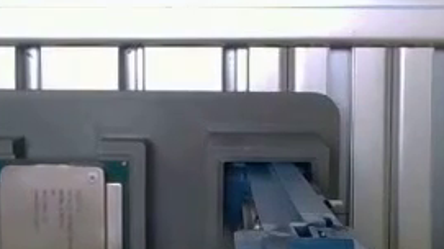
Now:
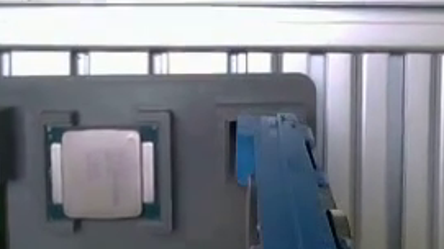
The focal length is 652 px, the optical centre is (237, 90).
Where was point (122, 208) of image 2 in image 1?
out of view
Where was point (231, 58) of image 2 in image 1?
[226, 66]
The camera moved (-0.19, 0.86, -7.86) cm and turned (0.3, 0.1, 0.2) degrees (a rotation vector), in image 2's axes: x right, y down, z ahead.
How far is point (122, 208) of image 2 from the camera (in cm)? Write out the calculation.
Same point in image 1: out of view, so can't triangulate
Depth by eye ≈ 31.2 cm
